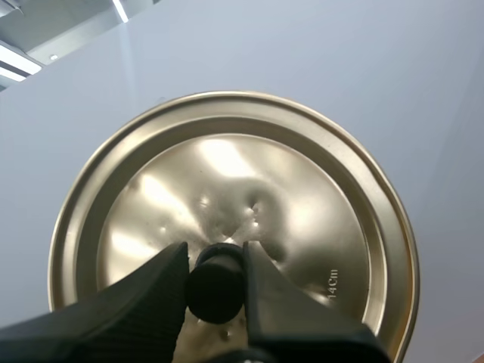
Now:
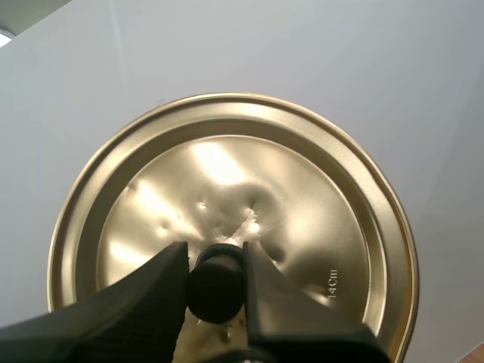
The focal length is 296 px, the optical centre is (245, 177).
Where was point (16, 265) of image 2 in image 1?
[22, 274]
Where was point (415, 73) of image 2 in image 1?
[401, 108]
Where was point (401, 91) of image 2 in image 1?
[388, 123]
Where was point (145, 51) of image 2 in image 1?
[157, 79]
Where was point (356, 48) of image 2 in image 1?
[348, 85]
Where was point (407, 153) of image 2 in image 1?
[394, 180]
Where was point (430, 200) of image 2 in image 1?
[416, 224]
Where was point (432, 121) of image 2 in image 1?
[416, 151]
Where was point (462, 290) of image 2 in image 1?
[447, 311]
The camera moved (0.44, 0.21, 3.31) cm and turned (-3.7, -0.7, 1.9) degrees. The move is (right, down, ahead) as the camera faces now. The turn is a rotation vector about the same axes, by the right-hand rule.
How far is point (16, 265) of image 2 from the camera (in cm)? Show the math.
Match in image 1: (22, 274)
Lens distortion: small
Without the rotation = (22, 274) rotated by (3.7, 0.7, -1.9) degrees = (35, 260)
Shift in x = 35 - 16 = 19 px
Pixels from centre = 35 - 245 = -210 px
Depth = (focal length * move right - pixels from centre * move ahead) / shift = (296 * 0.44 - (-210) * 3.31) / 19 = (130.24 - (-695.1)) / 19 = 825.34 / 19 = 43.4 cm
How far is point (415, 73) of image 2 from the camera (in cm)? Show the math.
Match in image 1: (401, 108)
Lens distortion: small
Without the rotation = (401, 108) rotated by (3.7, 0.7, -1.9) degrees = (406, 82)
Shift in x = 406 - 415 = -9 px, too small to triangulate
Depth ≈ 40.6 cm
